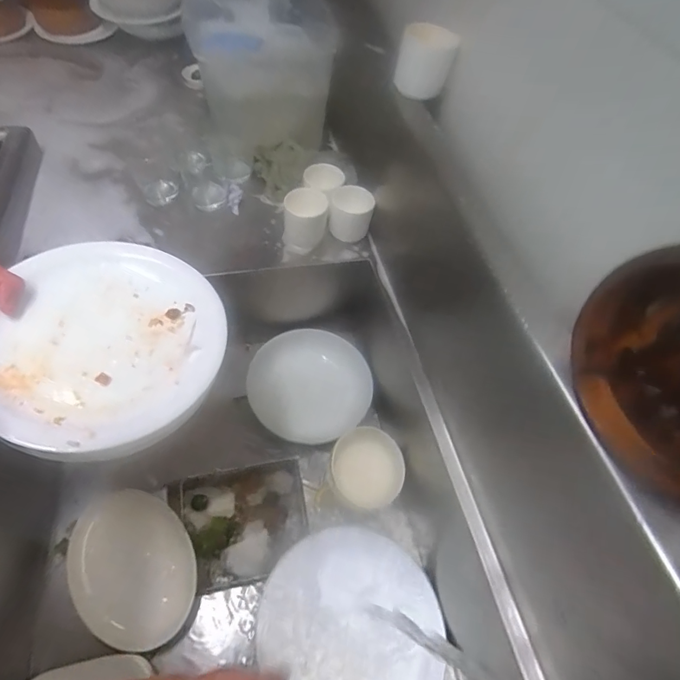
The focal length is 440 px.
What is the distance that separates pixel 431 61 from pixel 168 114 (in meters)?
0.55

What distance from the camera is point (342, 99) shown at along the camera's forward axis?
2.581 feet

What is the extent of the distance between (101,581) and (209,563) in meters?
0.14

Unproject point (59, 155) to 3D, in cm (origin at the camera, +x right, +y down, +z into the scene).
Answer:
(-52.1, -34.2, 75.8)

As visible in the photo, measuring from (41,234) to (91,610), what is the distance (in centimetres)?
53.4

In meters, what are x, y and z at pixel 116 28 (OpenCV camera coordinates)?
(-0.567, -0.788, 1.020)

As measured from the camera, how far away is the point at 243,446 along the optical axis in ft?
2.30

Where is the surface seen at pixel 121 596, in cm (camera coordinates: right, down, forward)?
(-28.2, 32.6, 56.8)

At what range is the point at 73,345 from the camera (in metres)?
0.41

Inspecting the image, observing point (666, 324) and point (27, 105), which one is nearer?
point (666, 324)

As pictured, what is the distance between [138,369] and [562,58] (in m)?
0.45

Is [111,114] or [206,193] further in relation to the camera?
[111,114]

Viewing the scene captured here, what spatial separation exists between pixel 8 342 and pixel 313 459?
447mm

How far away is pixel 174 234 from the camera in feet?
2.19

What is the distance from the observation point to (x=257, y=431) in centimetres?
72.3

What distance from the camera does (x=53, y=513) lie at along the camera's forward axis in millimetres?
593

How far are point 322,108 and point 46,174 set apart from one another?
503 mm

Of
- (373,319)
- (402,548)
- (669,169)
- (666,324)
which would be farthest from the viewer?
(373,319)

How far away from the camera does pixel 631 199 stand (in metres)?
0.47

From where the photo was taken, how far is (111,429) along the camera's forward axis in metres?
0.36

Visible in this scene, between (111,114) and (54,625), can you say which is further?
(111,114)

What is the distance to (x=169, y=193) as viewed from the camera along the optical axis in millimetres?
713

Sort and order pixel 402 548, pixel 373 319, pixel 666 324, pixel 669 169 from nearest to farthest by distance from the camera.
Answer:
pixel 666 324, pixel 669 169, pixel 402 548, pixel 373 319
